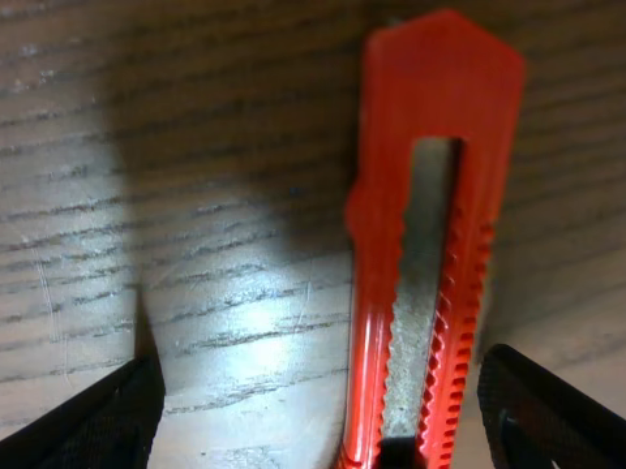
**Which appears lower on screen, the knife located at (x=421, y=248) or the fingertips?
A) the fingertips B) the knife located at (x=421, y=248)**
A

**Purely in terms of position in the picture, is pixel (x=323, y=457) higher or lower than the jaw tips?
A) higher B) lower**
B

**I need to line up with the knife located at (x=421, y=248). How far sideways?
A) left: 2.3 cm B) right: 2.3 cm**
B

